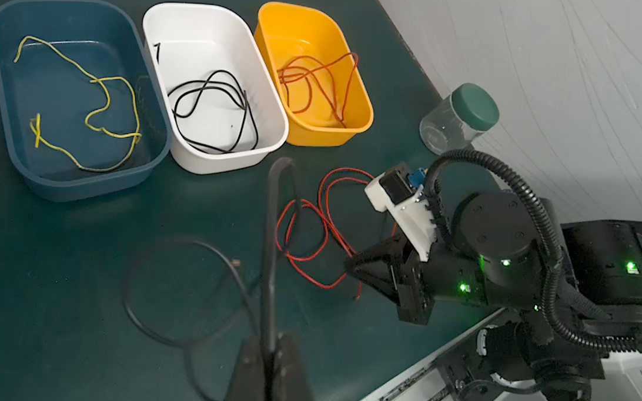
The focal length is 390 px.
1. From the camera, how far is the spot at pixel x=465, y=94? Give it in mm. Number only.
687
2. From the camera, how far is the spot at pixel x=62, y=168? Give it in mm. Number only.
416
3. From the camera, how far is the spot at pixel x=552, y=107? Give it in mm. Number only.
769
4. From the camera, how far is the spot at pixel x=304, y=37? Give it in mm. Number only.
708
